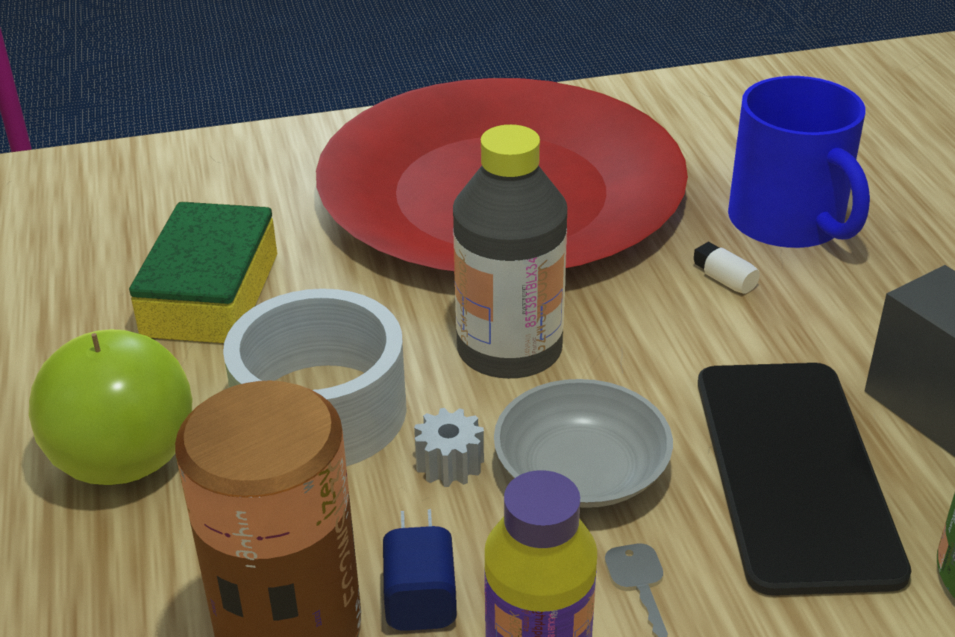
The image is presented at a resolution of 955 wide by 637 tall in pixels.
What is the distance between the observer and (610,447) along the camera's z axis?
2.216 feet

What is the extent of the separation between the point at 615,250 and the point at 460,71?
69.17 inches

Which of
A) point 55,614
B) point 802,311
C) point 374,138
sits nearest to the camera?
point 55,614

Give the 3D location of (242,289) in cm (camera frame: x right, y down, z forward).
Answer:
(-13.5, -1.7, 75.1)

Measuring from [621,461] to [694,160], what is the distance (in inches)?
12.18

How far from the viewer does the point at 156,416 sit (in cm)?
63.0

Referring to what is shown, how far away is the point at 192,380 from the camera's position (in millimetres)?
728

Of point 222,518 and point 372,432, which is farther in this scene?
point 372,432

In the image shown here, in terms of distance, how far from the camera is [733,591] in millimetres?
605

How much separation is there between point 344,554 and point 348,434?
0.12 m

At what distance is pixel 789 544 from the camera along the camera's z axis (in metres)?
0.62

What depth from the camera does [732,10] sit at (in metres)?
2.68

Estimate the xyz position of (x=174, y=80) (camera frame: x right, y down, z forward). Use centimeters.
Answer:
(-57.4, -45.1, 247.1)

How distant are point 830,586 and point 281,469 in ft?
0.87

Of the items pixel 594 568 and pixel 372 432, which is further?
pixel 372 432

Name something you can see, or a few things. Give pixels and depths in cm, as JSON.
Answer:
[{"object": "bowl", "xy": [586, 438], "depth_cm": 68.1}, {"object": "mug", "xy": [798, 167], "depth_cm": 78.6}]

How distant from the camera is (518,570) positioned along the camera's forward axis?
51.5cm

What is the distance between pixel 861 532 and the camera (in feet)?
2.04
